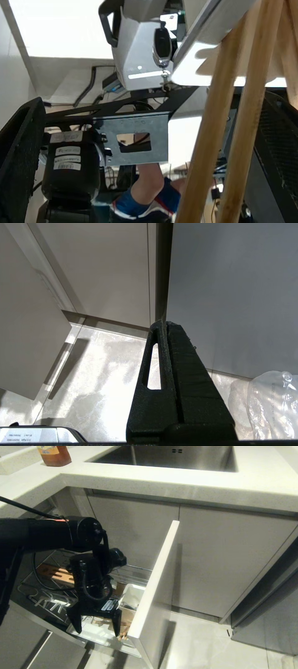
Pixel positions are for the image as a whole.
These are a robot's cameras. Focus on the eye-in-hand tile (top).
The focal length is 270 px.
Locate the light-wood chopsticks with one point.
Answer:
(245, 134)

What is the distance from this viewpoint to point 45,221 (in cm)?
35.3

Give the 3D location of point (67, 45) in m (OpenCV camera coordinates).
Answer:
(-0.313, -0.252, 0.991)

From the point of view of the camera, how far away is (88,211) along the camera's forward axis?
37.0cm

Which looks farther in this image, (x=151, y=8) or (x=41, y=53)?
(x=41, y=53)

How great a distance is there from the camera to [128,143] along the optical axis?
1.485 ft

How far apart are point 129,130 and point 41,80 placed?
90.5cm

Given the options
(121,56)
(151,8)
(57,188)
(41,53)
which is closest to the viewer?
(57,188)

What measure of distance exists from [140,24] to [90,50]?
51.4 centimetres

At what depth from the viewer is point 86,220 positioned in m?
0.367

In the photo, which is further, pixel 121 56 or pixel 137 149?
pixel 121 56

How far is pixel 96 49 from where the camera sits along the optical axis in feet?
3.405

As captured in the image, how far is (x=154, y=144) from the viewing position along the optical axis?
0.434 metres

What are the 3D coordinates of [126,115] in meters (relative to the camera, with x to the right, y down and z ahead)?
(-0.035, 0.005, 0.385)

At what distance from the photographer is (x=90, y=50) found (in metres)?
1.038

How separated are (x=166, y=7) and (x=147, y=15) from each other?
0.040 meters

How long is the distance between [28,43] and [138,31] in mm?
559

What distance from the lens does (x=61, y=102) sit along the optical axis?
134.9cm
